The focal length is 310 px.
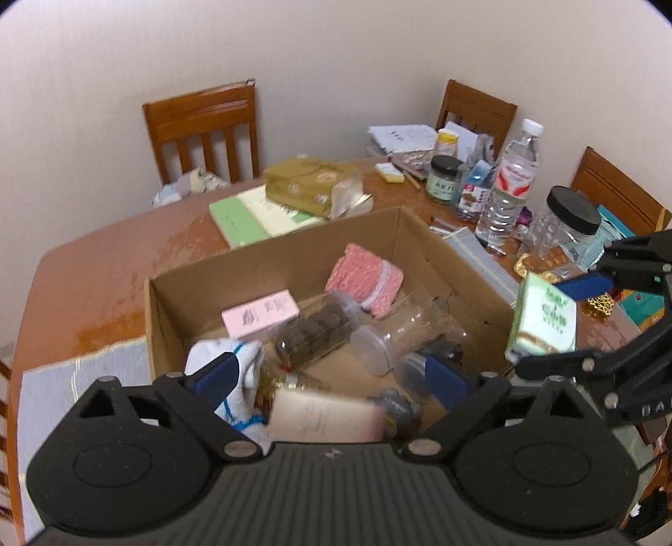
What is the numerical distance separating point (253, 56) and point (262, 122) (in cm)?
25.9

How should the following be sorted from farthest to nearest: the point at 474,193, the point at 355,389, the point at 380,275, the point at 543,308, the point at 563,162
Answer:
1. the point at 563,162
2. the point at 474,193
3. the point at 380,275
4. the point at 355,389
5. the point at 543,308

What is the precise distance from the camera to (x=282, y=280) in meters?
0.343

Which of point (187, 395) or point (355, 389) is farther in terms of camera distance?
point (355, 389)

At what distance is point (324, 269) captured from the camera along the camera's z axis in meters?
0.362

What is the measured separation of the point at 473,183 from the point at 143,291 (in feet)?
1.787

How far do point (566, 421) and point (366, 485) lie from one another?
54 millimetres

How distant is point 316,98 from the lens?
1046mm

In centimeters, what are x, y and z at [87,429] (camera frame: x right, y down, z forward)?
(-6.0, 3.6, 5.3)

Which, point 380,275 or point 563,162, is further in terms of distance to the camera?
point 563,162

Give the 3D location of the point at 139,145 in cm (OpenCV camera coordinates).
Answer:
(-66.4, -47.1, 85.0)

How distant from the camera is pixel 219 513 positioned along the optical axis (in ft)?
0.130

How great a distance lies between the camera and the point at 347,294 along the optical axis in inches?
12.73

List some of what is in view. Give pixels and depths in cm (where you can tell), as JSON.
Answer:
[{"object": "pink carton", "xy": [261, 313], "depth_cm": 32.9}, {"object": "reddish-brown wooden table", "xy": [105, 269], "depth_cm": 41.5}, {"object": "empty clear jar", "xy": [395, 336]}, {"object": "plain pale wall", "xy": [336, 55], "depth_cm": 94.3}]

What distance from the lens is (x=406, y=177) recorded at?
0.638 m

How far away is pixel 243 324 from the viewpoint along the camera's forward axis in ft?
1.045

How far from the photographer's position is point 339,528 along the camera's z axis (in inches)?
1.52

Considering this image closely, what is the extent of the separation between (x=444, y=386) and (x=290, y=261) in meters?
0.238
